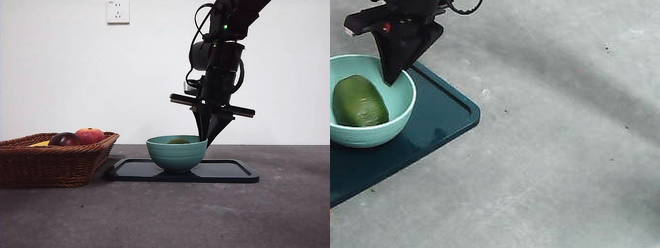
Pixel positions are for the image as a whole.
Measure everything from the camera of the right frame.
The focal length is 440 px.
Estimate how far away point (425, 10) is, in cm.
46.1
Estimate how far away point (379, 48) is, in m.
0.490
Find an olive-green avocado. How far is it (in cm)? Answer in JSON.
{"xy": [359, 100], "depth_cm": 48.6}
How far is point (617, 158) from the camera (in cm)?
54.8
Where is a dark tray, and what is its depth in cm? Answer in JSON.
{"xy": [433, 122], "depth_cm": 54.6}
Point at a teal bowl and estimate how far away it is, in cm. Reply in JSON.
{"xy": [379, 131], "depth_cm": 46.5}
